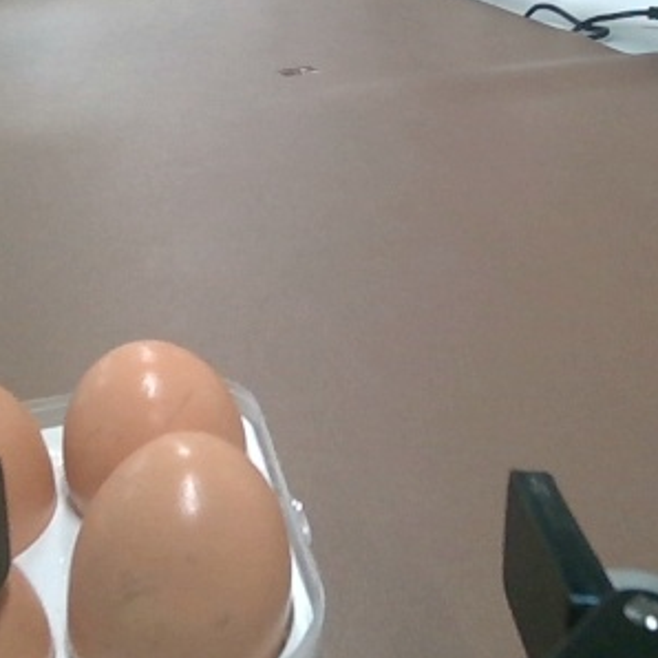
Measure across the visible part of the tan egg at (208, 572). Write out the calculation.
Real size: about 3.8 cm
Opposite edges: (71, 572), (290, 572)
Size in the image = 290 - 71 = 219 px
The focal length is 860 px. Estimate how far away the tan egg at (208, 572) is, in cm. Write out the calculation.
Distance = focal length * real size / size in the image = 860 * 3.8 / 219 = 14.9 cm
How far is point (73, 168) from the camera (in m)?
0.51
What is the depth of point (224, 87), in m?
0.68
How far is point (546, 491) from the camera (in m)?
0.14
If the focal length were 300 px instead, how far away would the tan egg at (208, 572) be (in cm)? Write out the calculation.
Distance = focal length * real size / size in the image = 300 * 3.8 / 219 = 5.2 cm
